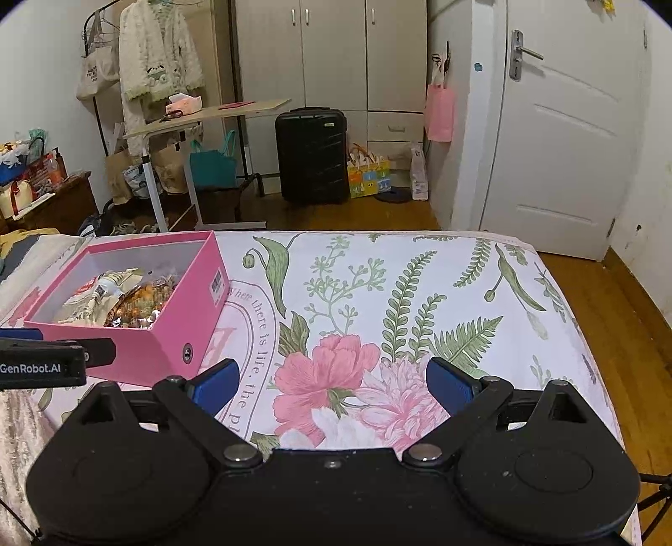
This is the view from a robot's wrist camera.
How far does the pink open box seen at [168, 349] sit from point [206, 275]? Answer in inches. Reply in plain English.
Straight-line distance, point [206, 275] to the pink open box seen at [168, 349]: 5.1 in.
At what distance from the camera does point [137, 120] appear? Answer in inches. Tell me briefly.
In camera coordinates, point [137, 120] has a depth of 45.9 in.
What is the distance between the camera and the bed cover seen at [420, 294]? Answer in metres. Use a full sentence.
Seen from the camera, the bed cover seen at [420, 294] lies at a depth of 0.464 m.
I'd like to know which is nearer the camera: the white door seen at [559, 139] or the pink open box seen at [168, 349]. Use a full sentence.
Measured from the camera, the closer of the white door seen at [559, 139] and the pink open box seen at [168, 349] is the pink open box.
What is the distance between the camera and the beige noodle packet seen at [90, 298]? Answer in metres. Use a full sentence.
The range from the camera to the beige noodle packet seen at [90, 298] is 0.323 m.
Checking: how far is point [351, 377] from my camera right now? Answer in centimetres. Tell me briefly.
Measured from the camera, point [351, 377] is 36.2 cm away.
